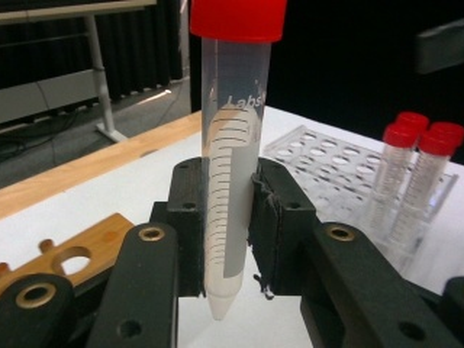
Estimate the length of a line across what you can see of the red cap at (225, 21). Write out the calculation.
Actual size ≈ 1.9 cm
Opposite edges: (190, 21), (283, 21)
Size in pixels = 283 - 190 = 93 px
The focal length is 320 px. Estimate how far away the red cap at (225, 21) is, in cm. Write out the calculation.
Distance from the camera = focal length * actual size / size in pixels = 320 * 1.9 / 93 = 6.5 cm
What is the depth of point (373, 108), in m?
0.91
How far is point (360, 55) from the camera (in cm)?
89.4
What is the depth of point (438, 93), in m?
0.76
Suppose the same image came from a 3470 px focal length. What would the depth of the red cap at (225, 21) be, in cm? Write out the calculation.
Distance from the camera = focal length * actual size / size in pixels = 3470 * 1.9 / 93 = 70.9 cm
